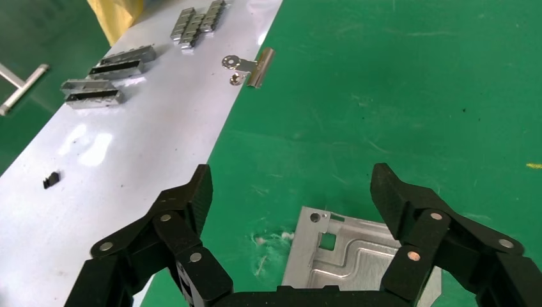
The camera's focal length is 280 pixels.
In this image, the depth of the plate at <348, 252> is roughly 9 inches.
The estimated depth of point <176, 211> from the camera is 5 inches.
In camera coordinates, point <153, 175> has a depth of 17 inches.
